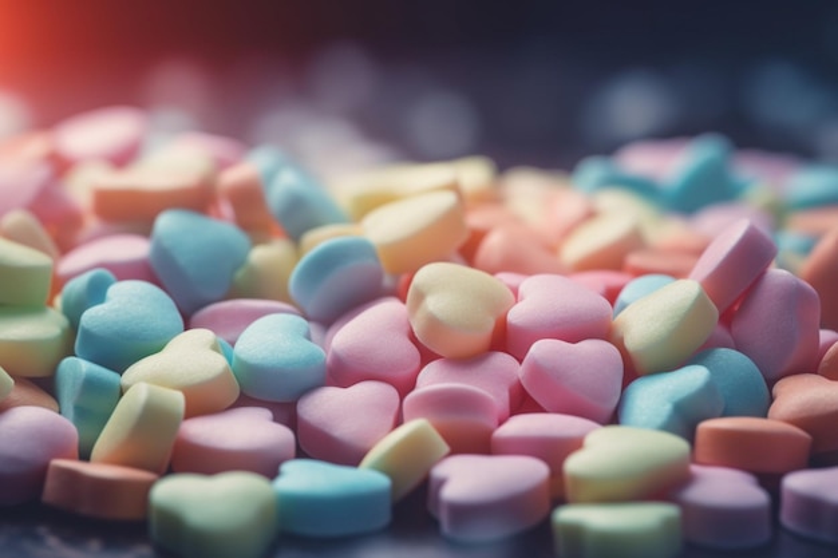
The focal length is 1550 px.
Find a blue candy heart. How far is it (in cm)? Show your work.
Position in the image: (331, 499)
Endpoints: (275, 491), (390, 505)
Size in the image = √((390 − 275)² + (505 − 491)²) = 116 px
True size ≈ 1.4 cm
Distance = focal length × true size ÷ size in the image = 1550 × 1.4 ÷ 116 = 18.7 cm
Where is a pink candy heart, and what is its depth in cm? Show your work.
Position in the image: (233, 443)
Endpoints: (174, 446), (295, 439)
Size in the image = √((295 − 174)² + (446 − 439)²) = 121 px
True size ≈ 1.5 cm
Distance = focal length × true size ÷ size in the image = 1550 × 1.5 ÷ 121 = 19.2 cm
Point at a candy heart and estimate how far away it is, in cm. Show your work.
Position in the image: (625, 465)
Endpoints: (565, 477), (688, 452)
Size in the image = √((688 − 565)² + (477 − 452)²) = 126 px
True size ≈ 1.5 cm
Distance = focal length × true size ÷ size in the image = 1550 × 1.5 ÷ 126 = 18.5 cm
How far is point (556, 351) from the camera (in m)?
0.202
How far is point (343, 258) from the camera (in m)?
0.221
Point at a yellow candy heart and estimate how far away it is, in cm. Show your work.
Position in the image: (189, 372)
Endpoints: (134, 363), (237, 383)
Size in the image = √((237 − 134)² + (383 − 363)²) = 105 px
True size ≈ 1.4 cm
Distance = focal length × true size ÷ size in the image = 1550 × 1.4 ÷ 105 = 20.7 cm
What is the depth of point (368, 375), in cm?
20.9
